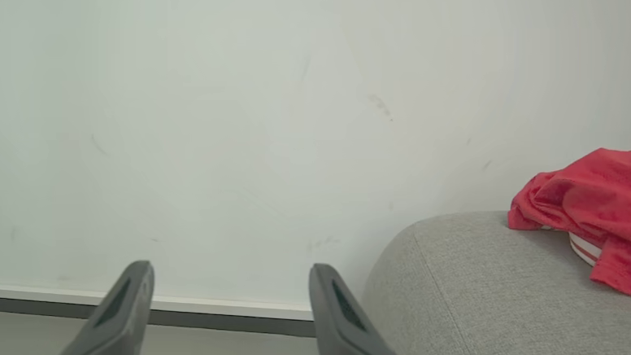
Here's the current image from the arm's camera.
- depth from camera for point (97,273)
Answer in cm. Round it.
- Point (97,273) sits about 68 cm away.
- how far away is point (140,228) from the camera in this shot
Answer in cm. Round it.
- Roughly 65 cm from the viewpoint.
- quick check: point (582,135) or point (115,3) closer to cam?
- It's point (115,3).
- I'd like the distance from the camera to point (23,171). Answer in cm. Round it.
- Maybe 60 cm.
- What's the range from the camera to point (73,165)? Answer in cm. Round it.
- Somewhere near 60 cm.
